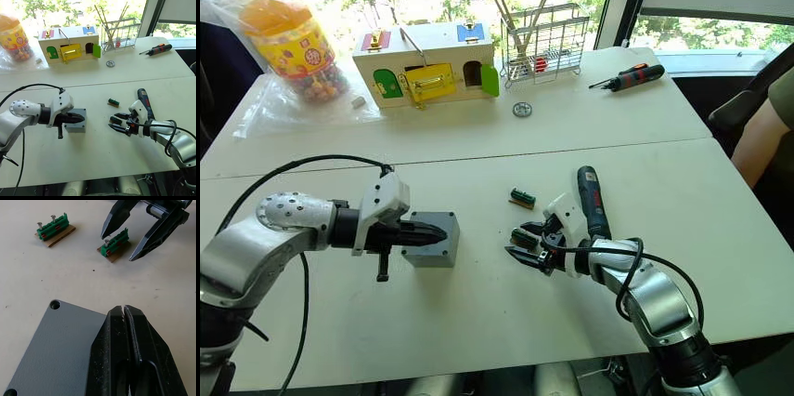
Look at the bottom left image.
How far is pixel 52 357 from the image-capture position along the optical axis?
0.10m

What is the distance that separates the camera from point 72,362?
3.90 inches

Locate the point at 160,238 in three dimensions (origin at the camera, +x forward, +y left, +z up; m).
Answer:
(0.173, -0.069, 0.066)

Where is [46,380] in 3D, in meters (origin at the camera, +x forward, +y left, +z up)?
(0.094, 0.030, -0.048)

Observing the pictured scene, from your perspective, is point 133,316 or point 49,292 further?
point 49,292

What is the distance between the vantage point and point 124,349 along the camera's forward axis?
0.06 m

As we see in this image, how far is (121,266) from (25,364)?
0.512 ft

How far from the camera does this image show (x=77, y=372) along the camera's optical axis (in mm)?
97

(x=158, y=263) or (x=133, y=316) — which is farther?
(x=158, y=263)

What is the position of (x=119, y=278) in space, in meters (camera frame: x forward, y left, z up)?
(0.201, -0.027, 0.025)

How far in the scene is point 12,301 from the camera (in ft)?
0.60

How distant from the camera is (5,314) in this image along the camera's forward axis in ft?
0.57

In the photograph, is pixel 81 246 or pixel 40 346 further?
pixel 81 246

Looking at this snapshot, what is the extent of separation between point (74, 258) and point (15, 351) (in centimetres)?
12.7

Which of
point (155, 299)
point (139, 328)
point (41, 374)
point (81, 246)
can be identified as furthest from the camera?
point (81, 246)

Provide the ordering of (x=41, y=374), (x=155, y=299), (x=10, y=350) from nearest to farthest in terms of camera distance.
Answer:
(x=41, y=374)
(x=10, y=350)
(x=155, y=299)

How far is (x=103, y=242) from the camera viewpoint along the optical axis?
0.23 metres

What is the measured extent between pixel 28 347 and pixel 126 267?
0.492ft

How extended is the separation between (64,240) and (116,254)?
0.08m

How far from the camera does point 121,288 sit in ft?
0.64

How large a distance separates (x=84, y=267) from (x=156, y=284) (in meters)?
0.09

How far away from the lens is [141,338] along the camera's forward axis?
65 mm

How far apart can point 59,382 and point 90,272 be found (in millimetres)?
137
